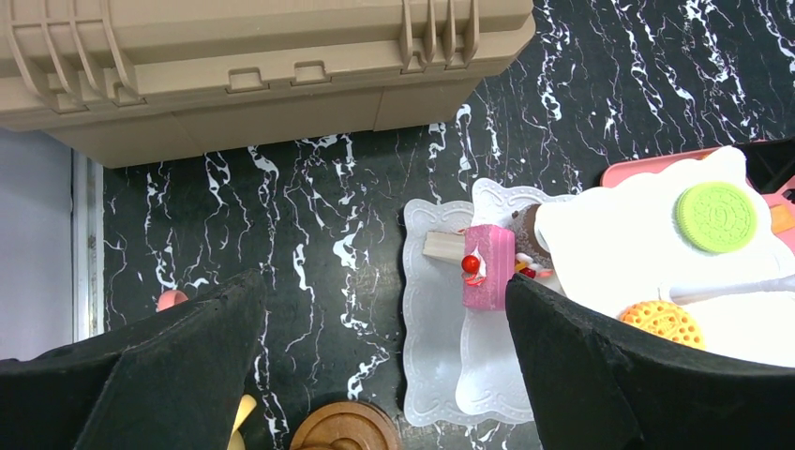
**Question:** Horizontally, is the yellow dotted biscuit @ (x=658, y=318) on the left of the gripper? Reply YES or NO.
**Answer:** NO

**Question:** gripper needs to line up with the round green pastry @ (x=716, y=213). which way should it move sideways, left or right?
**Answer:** right

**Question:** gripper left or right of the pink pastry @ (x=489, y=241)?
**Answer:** left

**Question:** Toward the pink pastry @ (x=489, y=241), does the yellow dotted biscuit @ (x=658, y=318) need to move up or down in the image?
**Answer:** up

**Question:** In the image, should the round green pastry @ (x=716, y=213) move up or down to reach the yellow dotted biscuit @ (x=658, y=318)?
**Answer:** down

